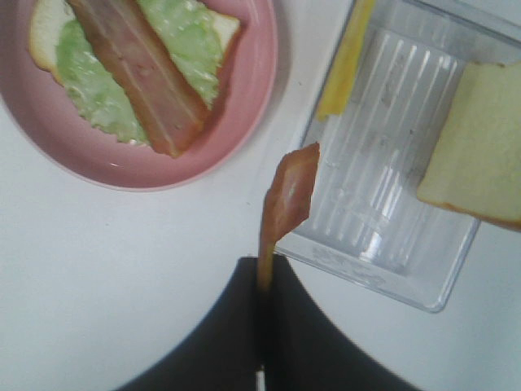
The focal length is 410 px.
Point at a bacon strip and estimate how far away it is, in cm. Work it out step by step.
Position in the image: (171, 112)
Edge pixels: (116, 81), (166, 50)
Apparent size = √((166 - 116)² + (81 - 50)²) = 59 px
Physical size ≈ 4.1 cm
Distance = focal length · physical size / apparent size = 410 · 4.1 / 59 = 28.5 cm
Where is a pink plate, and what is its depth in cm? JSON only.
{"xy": [38, 103], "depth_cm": 30.4}
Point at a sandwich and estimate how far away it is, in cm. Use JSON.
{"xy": [138, 64], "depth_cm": 28.3}
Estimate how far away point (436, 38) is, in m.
0.305
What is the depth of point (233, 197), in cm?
32.4
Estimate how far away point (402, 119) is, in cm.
31.5
